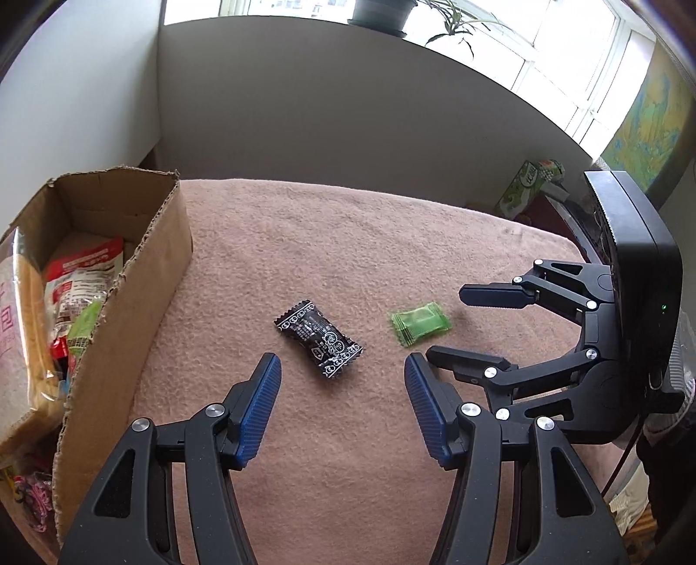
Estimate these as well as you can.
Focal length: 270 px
The estimated depth of pixel <328, 317> from the camera is 17.0 centimeters.
From the camera's viewpoint, the farther of pixel <504, 247> and pixel <481, 193> is pixel <481, 193>.
The z-distance from the camera to pixel <344, 201> is 24.5 centimeters.
The estimated depth of pixel <274, 327> from the camera is 15.8 centimeters.
The distance from the camera to pixel <374, 317> comes out to 17.9 centimeters.
